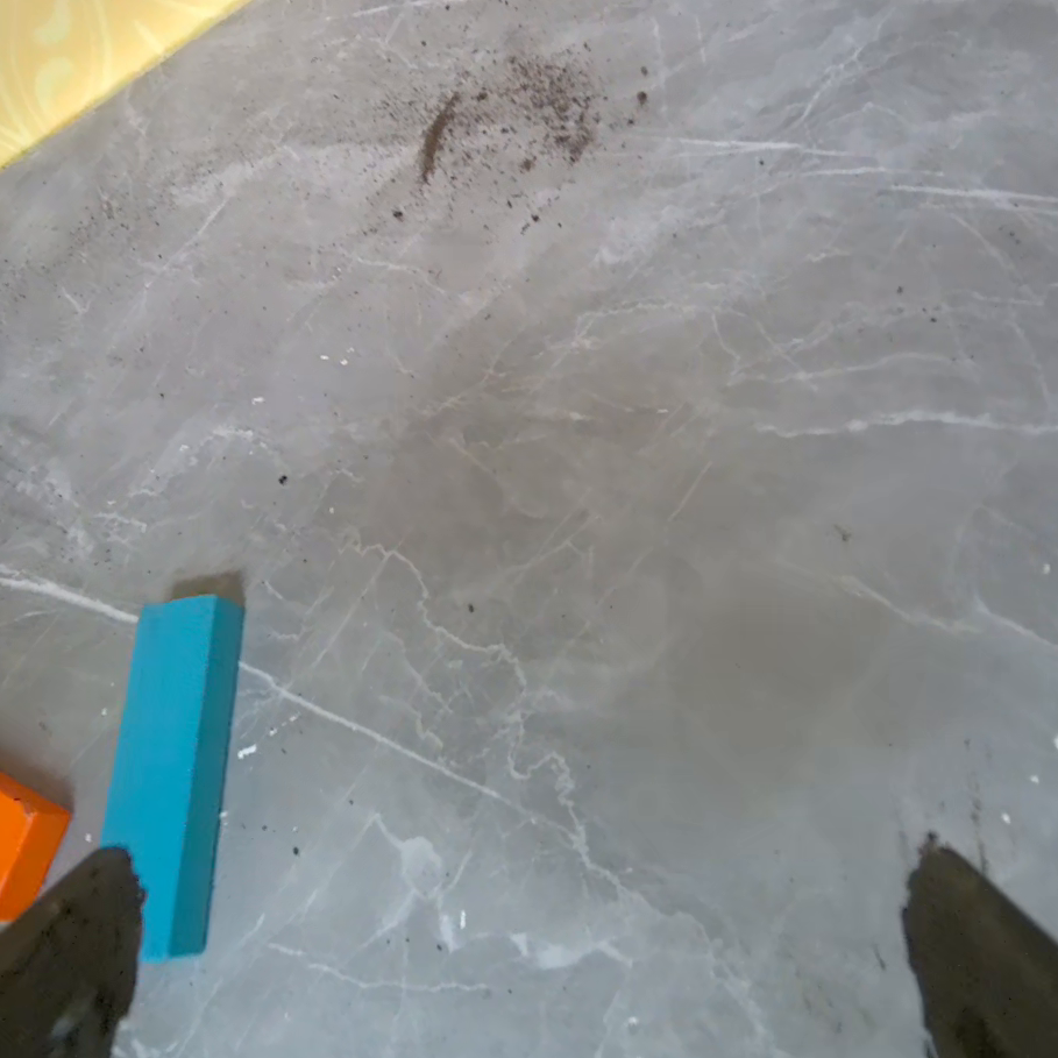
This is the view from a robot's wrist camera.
In this image, the depth of the blue block is roughly 222 millimeters.
To fit around the blue block, the fingers should spread 33 millimeters.
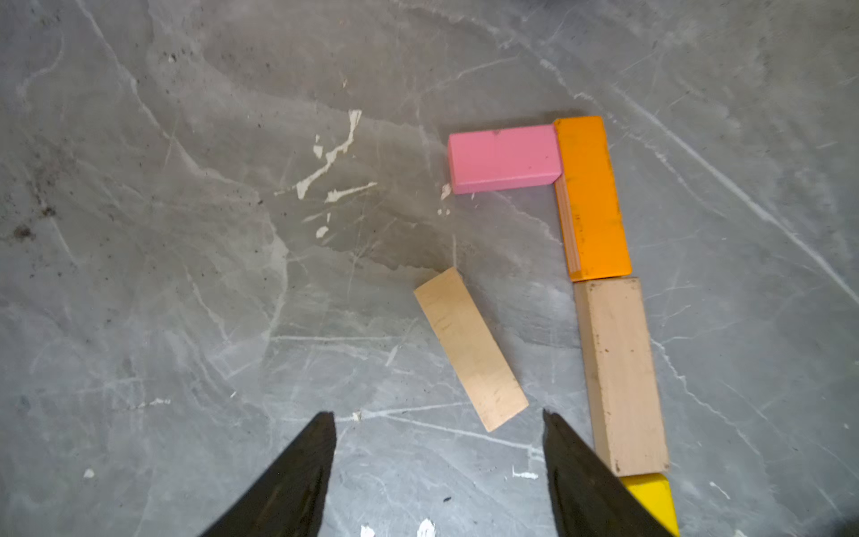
In this image, the depth of the loose tan block is roughly 151 millimeters.
To fit around the loose tan block, the fingers should spread 25 millimeters.
